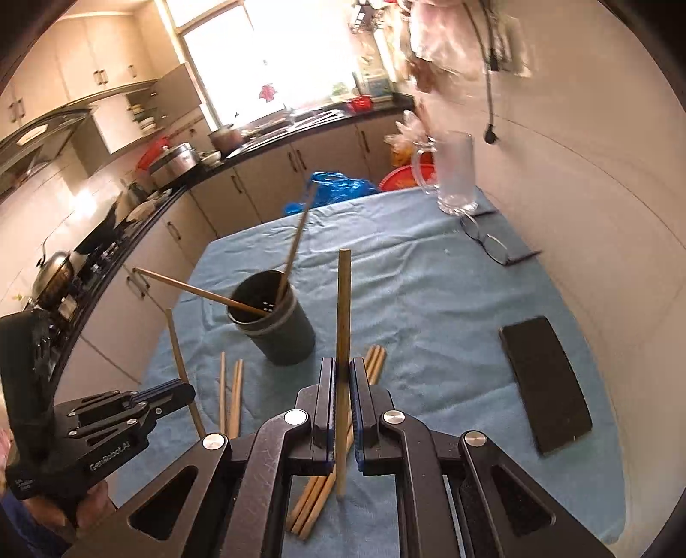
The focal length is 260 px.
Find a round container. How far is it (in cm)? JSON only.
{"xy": [284, 334], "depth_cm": 29.1}
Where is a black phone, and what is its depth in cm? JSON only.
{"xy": [549, 411], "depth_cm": 18.6}
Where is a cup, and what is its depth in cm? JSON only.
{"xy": [453, 150], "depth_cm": 36.9}
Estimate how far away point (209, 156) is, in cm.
141.3
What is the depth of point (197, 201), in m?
1.458
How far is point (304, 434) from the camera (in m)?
0.075
